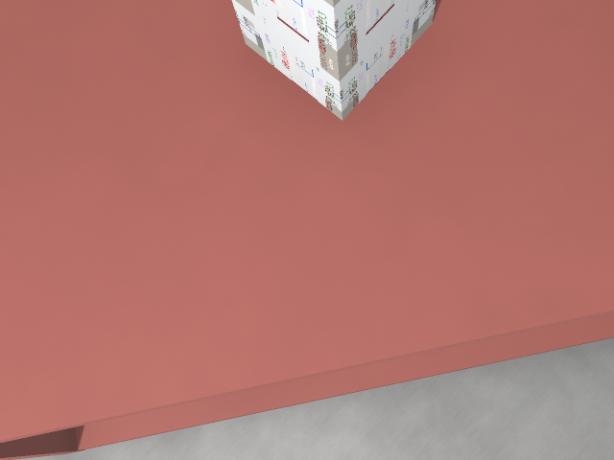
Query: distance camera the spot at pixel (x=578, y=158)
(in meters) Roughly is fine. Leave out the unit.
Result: 0.36
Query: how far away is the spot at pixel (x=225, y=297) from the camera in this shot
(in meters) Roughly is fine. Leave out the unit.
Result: 0.35
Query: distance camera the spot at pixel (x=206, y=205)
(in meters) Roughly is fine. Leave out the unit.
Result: 0.37
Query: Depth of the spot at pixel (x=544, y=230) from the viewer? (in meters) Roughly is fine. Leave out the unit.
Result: 0.35
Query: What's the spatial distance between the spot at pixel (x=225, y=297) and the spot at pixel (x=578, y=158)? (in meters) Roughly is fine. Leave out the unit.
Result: 0.18
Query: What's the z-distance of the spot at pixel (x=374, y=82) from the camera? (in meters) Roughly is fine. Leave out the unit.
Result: 0.37
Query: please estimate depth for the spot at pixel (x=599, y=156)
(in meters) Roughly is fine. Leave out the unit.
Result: 0.36
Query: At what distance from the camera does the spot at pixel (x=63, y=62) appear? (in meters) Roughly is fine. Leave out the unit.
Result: 0.39
